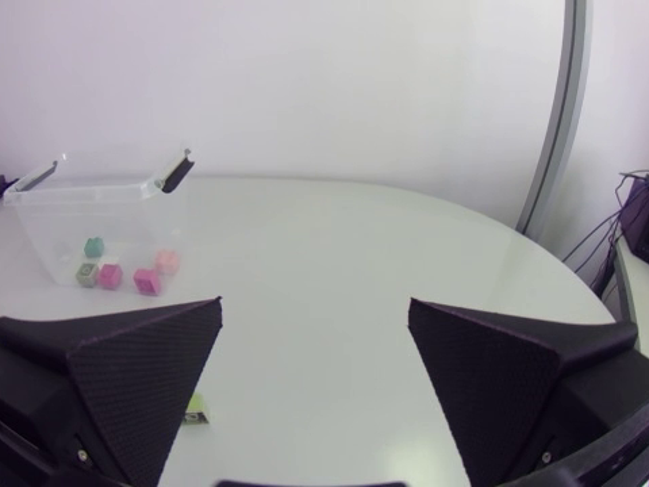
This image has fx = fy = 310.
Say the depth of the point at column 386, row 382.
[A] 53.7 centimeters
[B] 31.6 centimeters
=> [B] 31.6 centimeters
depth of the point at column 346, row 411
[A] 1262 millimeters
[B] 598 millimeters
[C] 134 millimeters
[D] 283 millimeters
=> [D] 283 millimeters
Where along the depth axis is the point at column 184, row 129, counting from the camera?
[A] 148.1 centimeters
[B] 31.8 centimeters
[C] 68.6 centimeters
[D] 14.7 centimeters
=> [C] 68.6 centimeters
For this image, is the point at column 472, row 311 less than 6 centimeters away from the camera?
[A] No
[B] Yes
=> [A] No
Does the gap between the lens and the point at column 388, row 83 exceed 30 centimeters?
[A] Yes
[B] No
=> [A] Yes
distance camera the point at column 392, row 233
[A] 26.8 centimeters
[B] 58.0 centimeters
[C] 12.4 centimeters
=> [B] 58.0 centimeters
